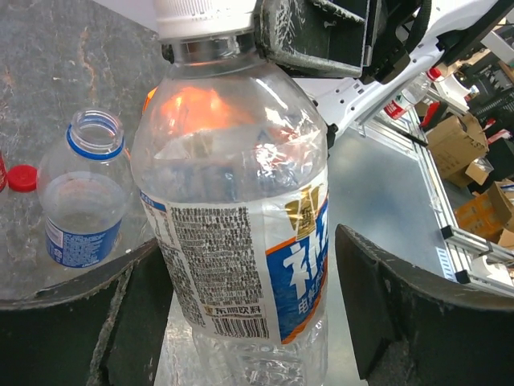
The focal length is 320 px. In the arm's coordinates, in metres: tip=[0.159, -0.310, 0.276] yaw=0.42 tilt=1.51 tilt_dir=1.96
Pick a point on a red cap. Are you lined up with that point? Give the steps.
Red cap: at (22, 176)
Where the gripper would land, going straight down: (154, 342)
Gap right in the image ~ -0.182 m
Gap up in the image ~ 0.156 m
Image right, in the arm's axes = (cos(yaw), sin(yaw)) = (cos(0.42), sin(0.42)) = (0.913, 0.408)
Image up, in the arm's axes = (-sin(yaw), cos(yaw)) = (-0.408, 0.913)
Move = gap right * image right + gap up * image up = -0.182 * (0.913, 0.408) + 0.156 * (-0.408, 0.913) = (-0.230, 0.068) m
New position = tip + move = (0.159, -0.310) + (-0.230, 0.068) = (-0.071, -0.242) m
Length of the move = sqrt((-0.230)**2 + 0.068**2) = 0.240 m
Lined up (within 0.02 m)? 0.240 >= 0.02, so no
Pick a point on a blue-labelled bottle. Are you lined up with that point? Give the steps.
Blue-labelled bottle: at (84, 178)
Where the gripper would land, going straight down: (154, 342)
Gap right in the image ~ -0.090 m
Gap up in the image ~ 0.056 m
Image right, in the arm's axes = (cos(yaw), sin(yaw)) = (cos(0.42), sin(0.42)) = (0.913, 0.408)
Image up, in the arm's axes = (-sin(yaw), cos(yaw)) = (-0.408, 0.913)
Move = gap right * image right + gap up * image up = -0.090 * (0.913, 0.408) + 0.056 * (-0.408, 0.913) = (-0.105, 0.014) m
New position = tip + move = (0.159, -0.310) + (-0.105, 0.014) = (0.054, -0.296) m
Length of the move = sqrt((-0.105)**2 + 0.014**2) = 0.106 m
Lined up (within 0.02 m)? 0.106 >= 0.02, so no
